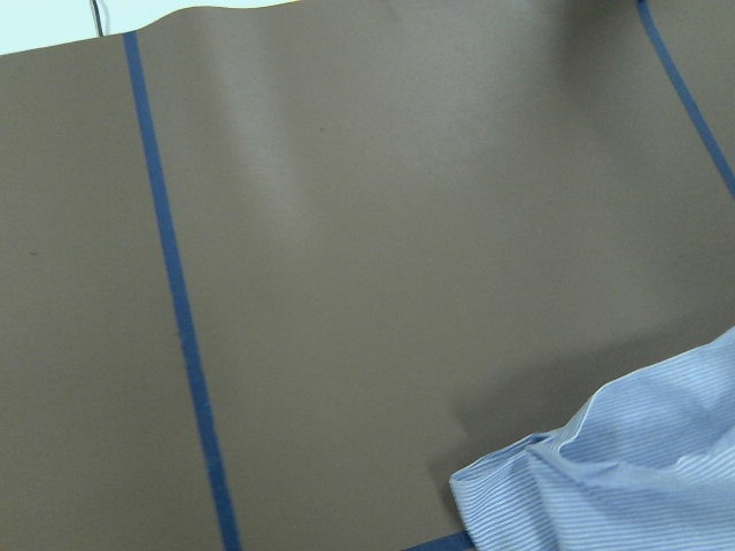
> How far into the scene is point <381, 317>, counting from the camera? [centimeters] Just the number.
33.9
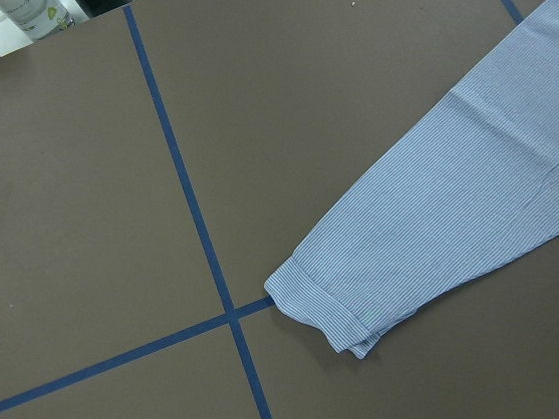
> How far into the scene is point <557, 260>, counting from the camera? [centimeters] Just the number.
44.9
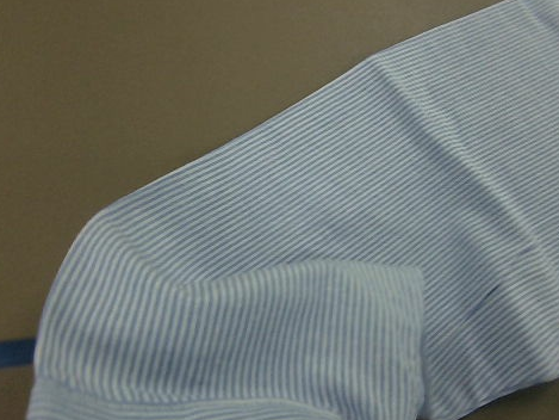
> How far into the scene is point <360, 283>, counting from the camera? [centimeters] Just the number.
23.1
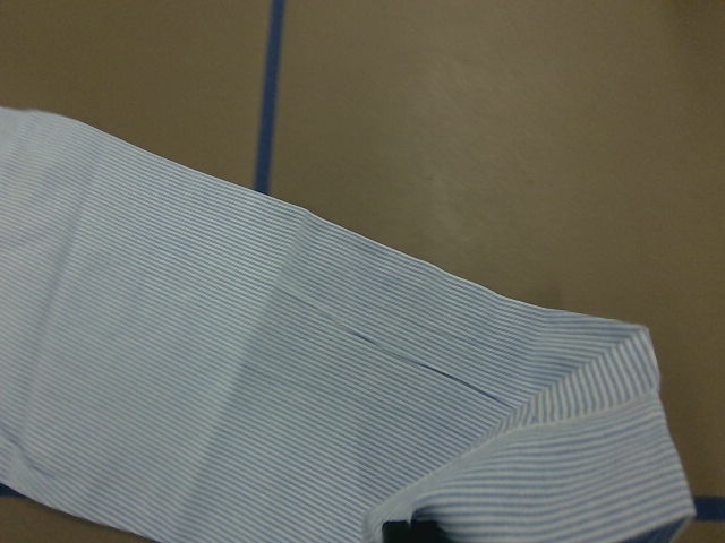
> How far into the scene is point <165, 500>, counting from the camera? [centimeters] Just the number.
25.2
